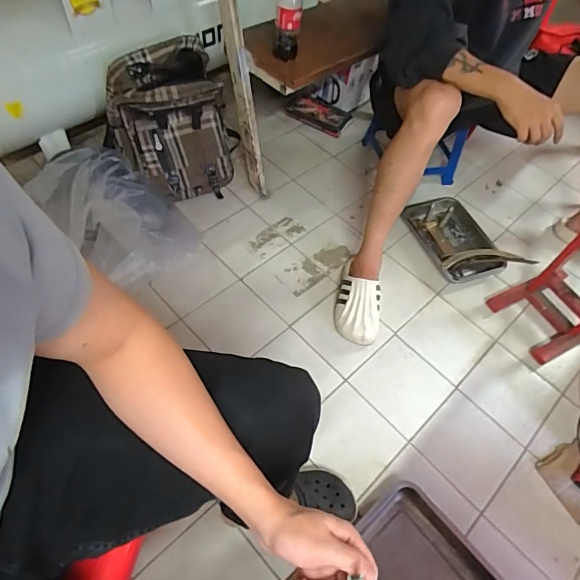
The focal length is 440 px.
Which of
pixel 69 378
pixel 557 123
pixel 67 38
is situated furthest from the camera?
pixel 67 38

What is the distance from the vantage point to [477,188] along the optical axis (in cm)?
147.1

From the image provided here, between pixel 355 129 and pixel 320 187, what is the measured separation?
31.9 cm

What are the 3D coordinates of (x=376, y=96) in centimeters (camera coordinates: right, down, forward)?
(24.5, -54.7, 125.1)

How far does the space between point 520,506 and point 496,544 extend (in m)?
0.11

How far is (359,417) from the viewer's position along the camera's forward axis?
3.338ft

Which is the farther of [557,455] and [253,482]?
[557,455]

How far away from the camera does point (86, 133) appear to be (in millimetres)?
1329

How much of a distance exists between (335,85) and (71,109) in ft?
2.81

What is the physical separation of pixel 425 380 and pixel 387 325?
6.57 inches

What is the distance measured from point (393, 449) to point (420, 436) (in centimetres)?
7.4

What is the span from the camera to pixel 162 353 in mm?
413

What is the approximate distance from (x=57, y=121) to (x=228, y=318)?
2.070 ft

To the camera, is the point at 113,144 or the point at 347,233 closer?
the point at 113,144

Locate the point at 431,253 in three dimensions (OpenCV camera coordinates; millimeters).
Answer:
(413, -106, 1293)

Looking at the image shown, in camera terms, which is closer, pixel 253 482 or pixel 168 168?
pixel 253 482

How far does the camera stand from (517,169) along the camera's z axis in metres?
1.56

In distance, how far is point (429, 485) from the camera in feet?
3.11

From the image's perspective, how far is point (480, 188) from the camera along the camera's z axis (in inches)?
57.96

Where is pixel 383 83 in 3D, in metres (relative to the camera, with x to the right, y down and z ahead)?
(0.250, -0.554, 1.185)

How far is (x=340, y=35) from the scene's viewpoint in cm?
125.4

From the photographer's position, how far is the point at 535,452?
1016 millimetres

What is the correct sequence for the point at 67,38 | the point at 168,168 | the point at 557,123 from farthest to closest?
1. the point at 168,168
2. the point at 67,38
3. the point at 557,123
